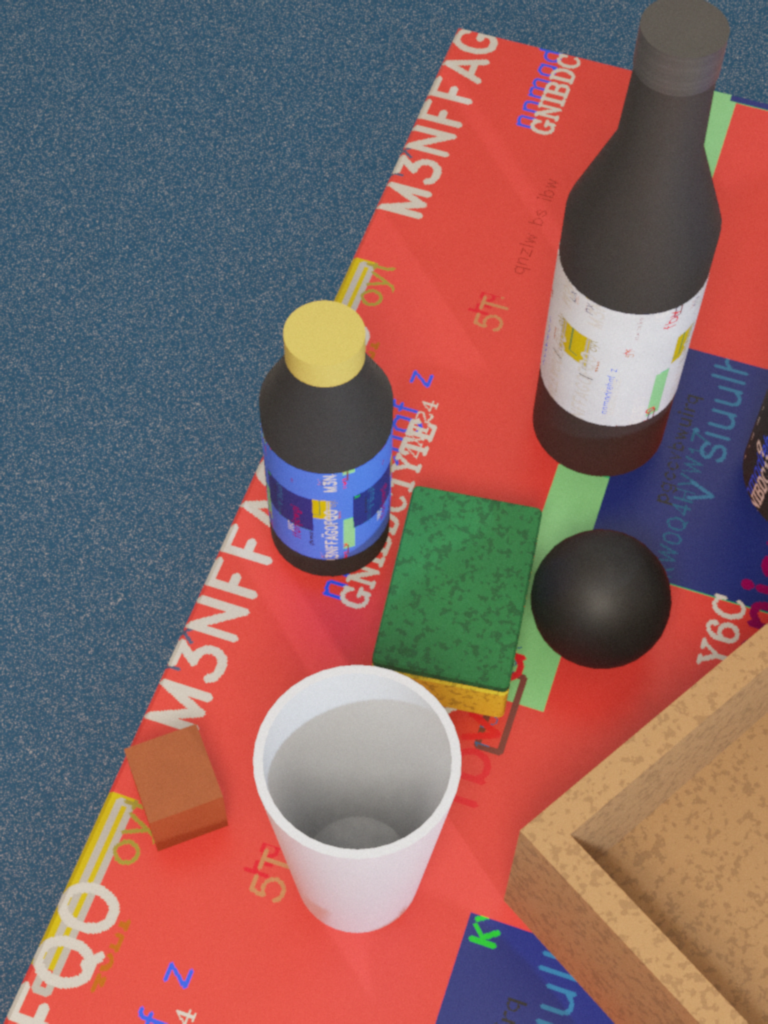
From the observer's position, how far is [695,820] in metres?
0.64

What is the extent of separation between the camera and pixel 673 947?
1.767ft

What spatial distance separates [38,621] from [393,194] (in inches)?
30.31

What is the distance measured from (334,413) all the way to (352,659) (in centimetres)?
12.0

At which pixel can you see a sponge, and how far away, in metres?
(459,597), 0.657 metres

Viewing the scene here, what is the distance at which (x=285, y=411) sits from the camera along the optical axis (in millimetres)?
612

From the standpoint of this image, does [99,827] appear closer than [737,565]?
Yes

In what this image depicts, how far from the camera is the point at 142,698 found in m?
1.43

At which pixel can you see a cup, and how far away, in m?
(357,790), 0.618 m

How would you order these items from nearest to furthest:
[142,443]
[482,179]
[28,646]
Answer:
[482,179] < [28,646] < [142,443]

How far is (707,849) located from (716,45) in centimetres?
30.1

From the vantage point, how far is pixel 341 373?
0.59 m

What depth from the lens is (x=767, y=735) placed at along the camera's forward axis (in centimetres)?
65.7

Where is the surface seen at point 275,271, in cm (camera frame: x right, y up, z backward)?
(-11.2, 24.8, -168.1)

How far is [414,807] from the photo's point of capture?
23.73 inches

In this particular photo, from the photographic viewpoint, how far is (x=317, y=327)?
1.954ft

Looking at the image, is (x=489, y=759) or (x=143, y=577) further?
(x=143, y=577)

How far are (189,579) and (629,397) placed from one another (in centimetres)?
86.9

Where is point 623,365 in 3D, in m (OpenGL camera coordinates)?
(0.096, 0.059, -0.655)
